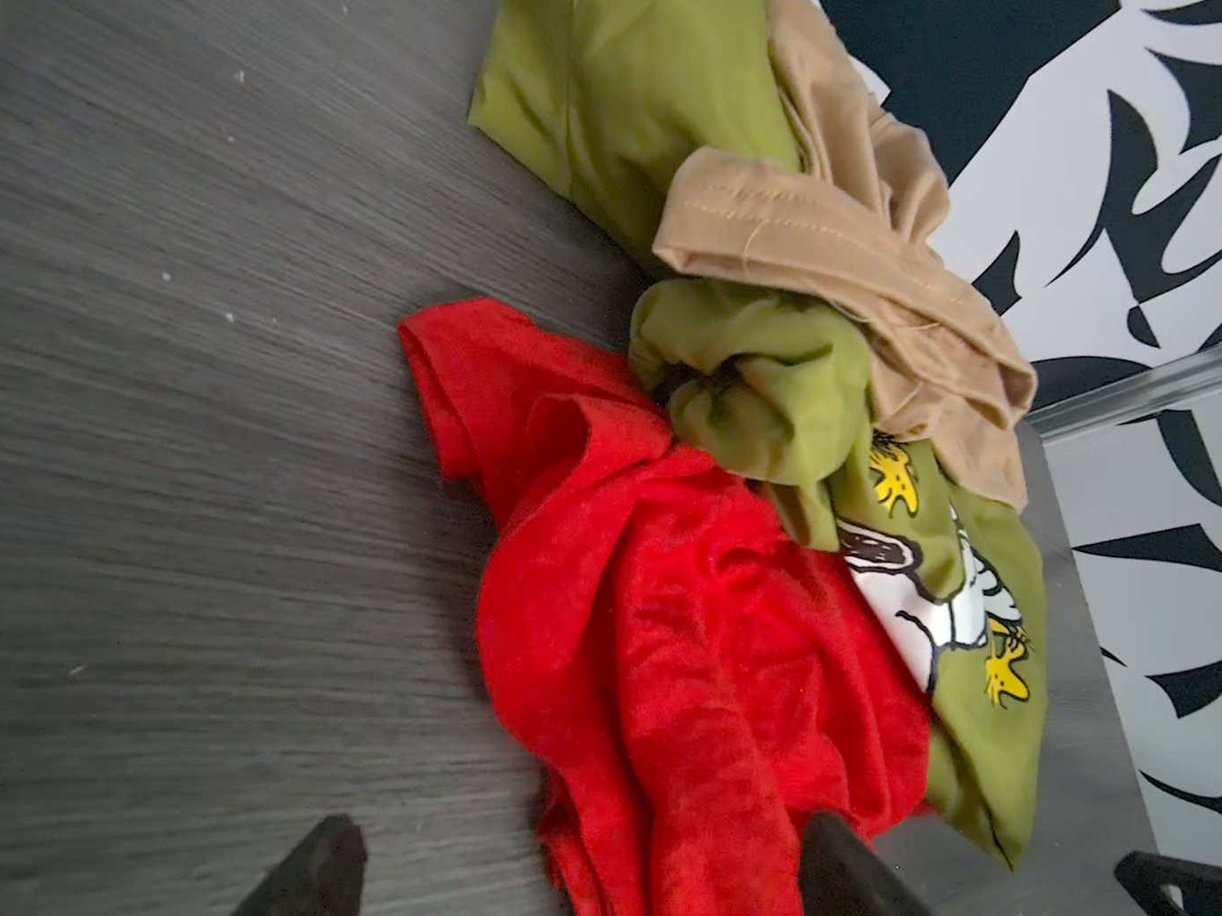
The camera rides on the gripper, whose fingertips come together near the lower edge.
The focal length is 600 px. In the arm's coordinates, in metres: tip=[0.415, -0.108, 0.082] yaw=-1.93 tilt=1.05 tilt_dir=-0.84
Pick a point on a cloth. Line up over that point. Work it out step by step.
Cloth: pixel (702, 684)
Going straight down, the gripper lands at: (387, 834)
Gap right in the picture: about 0.075 m
Gap up in the picture: about 0.034 m
Picture right, in the arm's axes = (cos(yaw), sin(yaw)) = (cos(-1.93), sin(-1.93)) = (-0.352, -0.936)
Picture up, in the arm's axes = (-sin(yaw), cos(yaw)) = (0.936, -0.352)
Move = gap right * picture right + gap up * picture up = 0.075 * (-0.352, -0.936) + 0.034 * (0.936, -0.352) = (0.005, -0.082) m
Goal = tip + move = (0.415, -0.108) + (0.005, -0.082) = (0.420, -0.190) m
Distance to move = sqrt(0.005^2 + (-0.082)^2) = 0.082 m
Already lined up (within 0.02 m)? 0.082 >= 0.02, so no
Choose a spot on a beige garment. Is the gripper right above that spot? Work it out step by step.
Beige garment: pixel (827, 231)
Going straight down, the gripper lands at: (387, 834)
Gap right in the picture: about 0.066 m
Gap up in the picture: about 0.140 m
Picture right, in the arm's axes = (cos(yaw), sin(yaw)) = (cos(-1.93), sin(-1.93)) = (-0.352, -0.936)
Picture up, in the arm's axes = (-sin(yaw), cos(yaw)) = (0.936, -0.352)
Move = gap right * picture right + gap up * picture up = 0.066 * (-0.352, -0.936) + 0.140 * (0.936, -0.352) = (0.108, -0.111) m
Goal = tip + move = (0.415, -0.108) + (0.108, -0.111) = (0.523, -0.219) m
Distance to move = sqrt(0.108^2 + (-0.111)^2) = 0.155 m
Lined up (within 0.02 m)? 0.155 >= 0.02, so no
